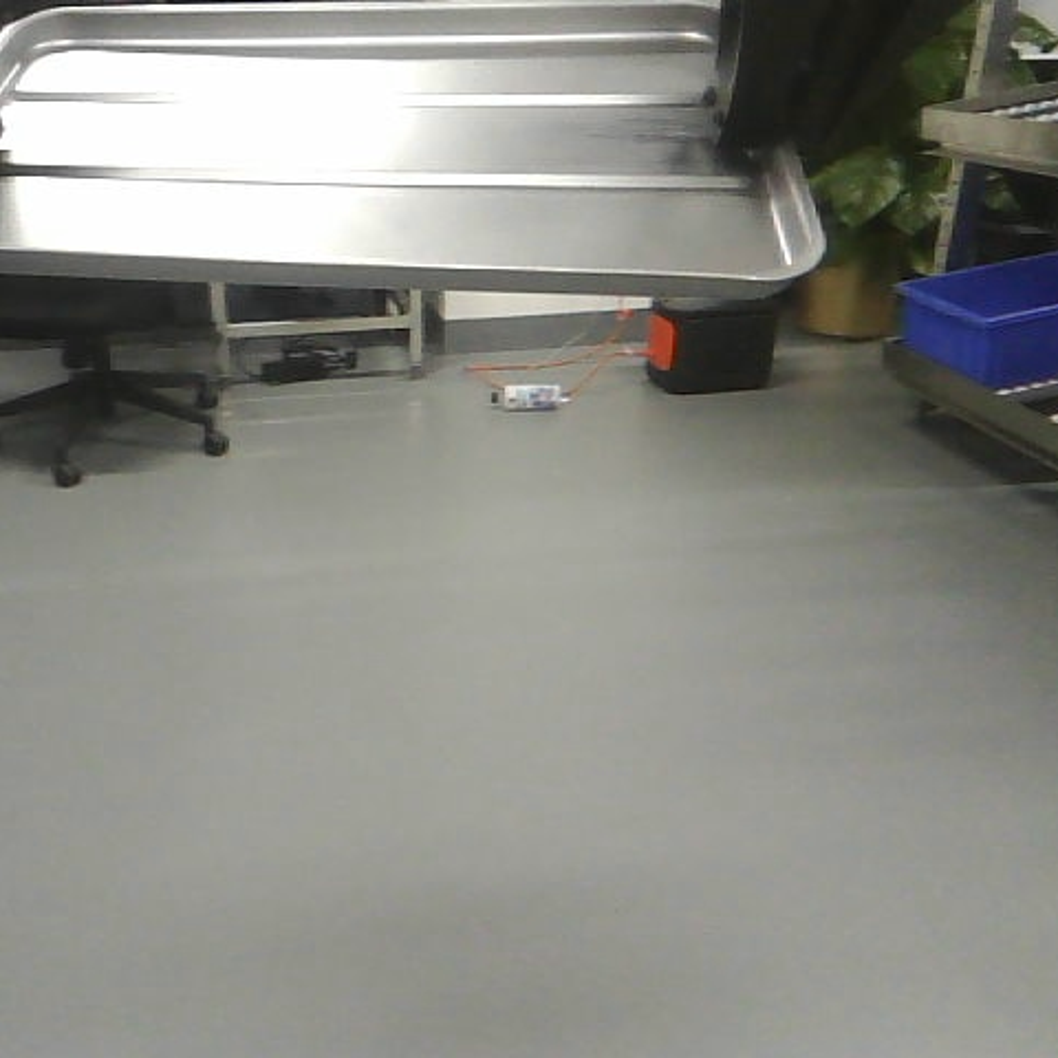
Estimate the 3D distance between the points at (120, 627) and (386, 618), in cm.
47.7
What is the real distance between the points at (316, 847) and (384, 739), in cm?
24.9
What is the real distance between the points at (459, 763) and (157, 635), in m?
0.65
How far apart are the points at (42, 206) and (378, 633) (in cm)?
162.6
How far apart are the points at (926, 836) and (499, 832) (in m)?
0.54
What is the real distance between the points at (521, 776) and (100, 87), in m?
1.30
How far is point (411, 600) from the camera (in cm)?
203.8
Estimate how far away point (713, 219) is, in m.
0.28
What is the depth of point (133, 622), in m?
1.95
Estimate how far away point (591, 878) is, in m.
1.33
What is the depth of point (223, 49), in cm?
36.4
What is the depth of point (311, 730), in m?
1.63
